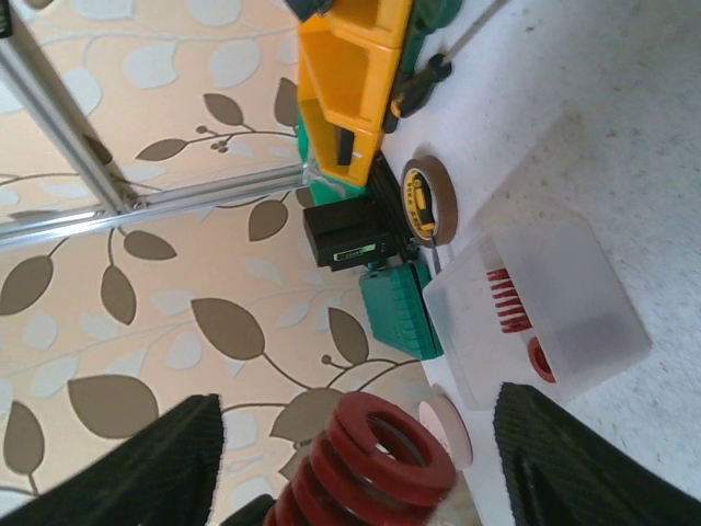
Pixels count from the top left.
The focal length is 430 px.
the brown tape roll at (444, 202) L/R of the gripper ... right
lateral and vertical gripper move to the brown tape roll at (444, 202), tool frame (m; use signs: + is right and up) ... 0.09, -0.07
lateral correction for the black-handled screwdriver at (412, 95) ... right
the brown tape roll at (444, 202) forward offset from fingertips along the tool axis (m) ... 0.34
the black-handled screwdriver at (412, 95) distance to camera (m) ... 0.41
